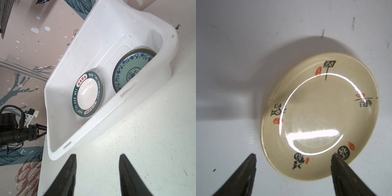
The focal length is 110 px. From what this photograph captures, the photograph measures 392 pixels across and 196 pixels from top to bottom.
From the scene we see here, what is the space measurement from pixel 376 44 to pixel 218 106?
0.632 ft

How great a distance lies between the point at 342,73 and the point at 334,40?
36 millimetres

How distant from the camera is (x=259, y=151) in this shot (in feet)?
0.442

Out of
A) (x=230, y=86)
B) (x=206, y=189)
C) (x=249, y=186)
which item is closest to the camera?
(x=249, y=186)

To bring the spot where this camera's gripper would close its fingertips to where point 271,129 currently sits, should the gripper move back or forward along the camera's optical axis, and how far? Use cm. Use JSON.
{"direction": "forward", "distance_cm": 2.4}

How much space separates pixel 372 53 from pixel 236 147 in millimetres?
195

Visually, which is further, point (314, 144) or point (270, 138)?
point (314, 144)

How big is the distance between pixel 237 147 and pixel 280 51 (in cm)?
10.9

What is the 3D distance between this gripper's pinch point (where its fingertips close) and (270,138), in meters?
0.035

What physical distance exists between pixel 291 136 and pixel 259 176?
6.5cm

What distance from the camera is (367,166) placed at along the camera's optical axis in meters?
0.204

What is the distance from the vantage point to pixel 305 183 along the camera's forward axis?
17.3 cm

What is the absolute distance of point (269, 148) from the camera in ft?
0.392

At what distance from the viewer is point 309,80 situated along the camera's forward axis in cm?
12.2

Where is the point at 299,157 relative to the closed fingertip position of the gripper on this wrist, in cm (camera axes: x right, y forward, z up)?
(0.9, 5.3, -2.5)

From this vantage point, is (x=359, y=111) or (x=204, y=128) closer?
(x=204, y=128)

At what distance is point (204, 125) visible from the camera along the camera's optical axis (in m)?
0.109

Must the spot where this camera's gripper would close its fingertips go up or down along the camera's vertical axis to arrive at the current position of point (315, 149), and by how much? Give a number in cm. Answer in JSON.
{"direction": "down", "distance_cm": 1.9}

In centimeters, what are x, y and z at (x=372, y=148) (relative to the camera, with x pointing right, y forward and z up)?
(13.5, 19.4, -8.2)

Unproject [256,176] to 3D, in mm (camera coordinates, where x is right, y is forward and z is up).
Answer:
(-49, 144, -95)

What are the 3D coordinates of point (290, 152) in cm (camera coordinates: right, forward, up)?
(-0.5, 14.2, -6.4)

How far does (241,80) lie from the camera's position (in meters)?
0.107

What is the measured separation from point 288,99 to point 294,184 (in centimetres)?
12.7

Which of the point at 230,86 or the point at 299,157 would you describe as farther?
the point at 299,157

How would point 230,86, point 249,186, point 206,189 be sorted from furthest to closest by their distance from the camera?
1. point 206,189
2. point 230,86
3. point 249,186

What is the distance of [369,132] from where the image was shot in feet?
0.508

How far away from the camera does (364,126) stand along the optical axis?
157 mm
